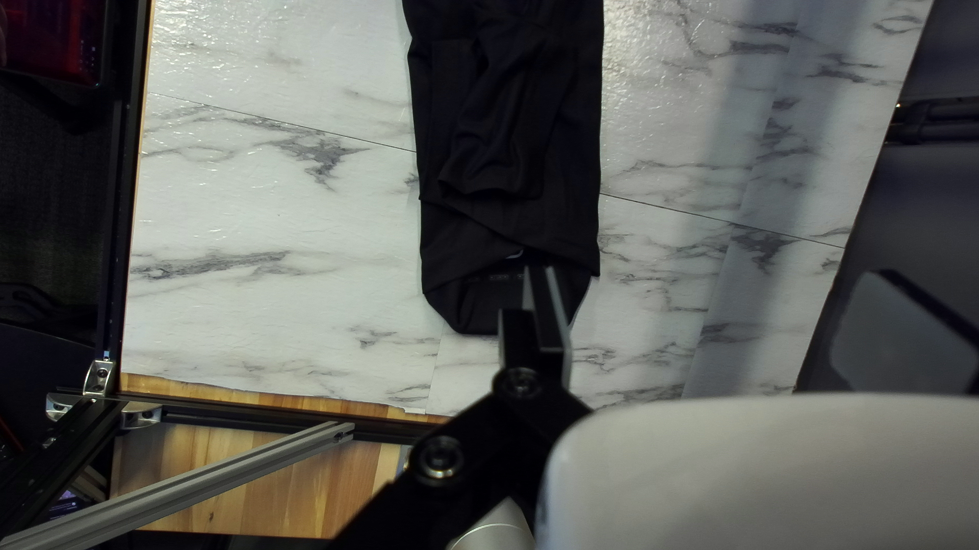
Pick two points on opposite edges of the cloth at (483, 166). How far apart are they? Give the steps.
Real span ≈ 18.6 cm
Endpoints: (418, 166), (599, 166)
Span in pixels = 599 − 418 = 181 px
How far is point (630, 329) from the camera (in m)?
0.622
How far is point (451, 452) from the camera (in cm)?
9.5
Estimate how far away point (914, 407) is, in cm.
7.8
